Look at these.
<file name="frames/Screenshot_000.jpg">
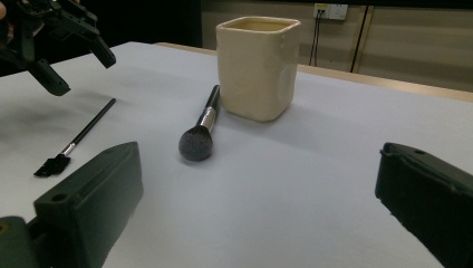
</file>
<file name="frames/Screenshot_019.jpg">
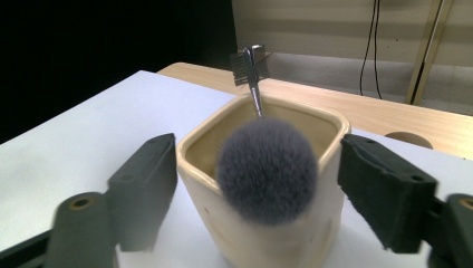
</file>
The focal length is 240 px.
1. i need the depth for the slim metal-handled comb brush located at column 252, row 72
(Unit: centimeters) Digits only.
16.8
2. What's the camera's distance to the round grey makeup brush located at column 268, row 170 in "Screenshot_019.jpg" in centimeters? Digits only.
6.7
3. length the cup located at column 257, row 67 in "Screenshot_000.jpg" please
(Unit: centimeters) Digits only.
13.4
